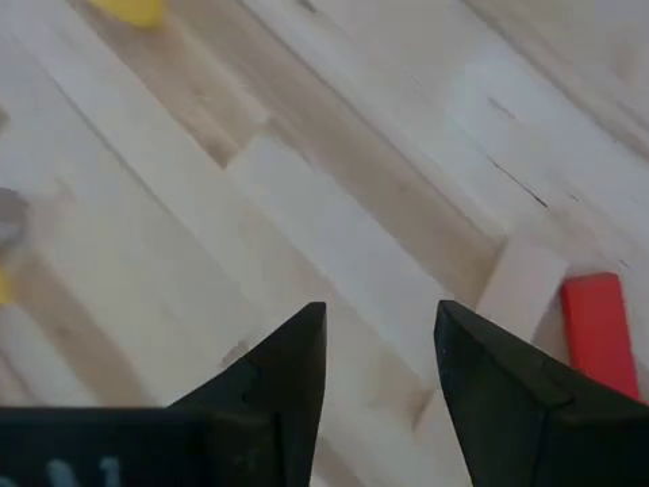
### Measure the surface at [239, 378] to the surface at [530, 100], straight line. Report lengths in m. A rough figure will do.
around 0.21 m

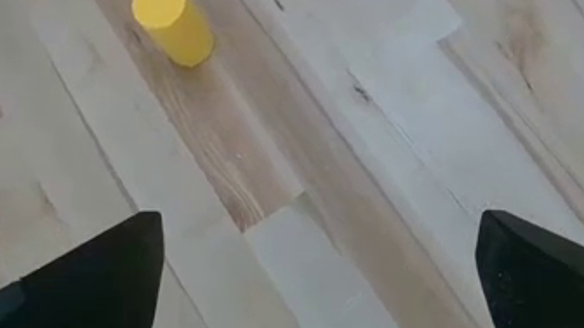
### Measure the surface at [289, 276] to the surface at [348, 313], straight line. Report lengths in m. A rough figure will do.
around 0.04 m

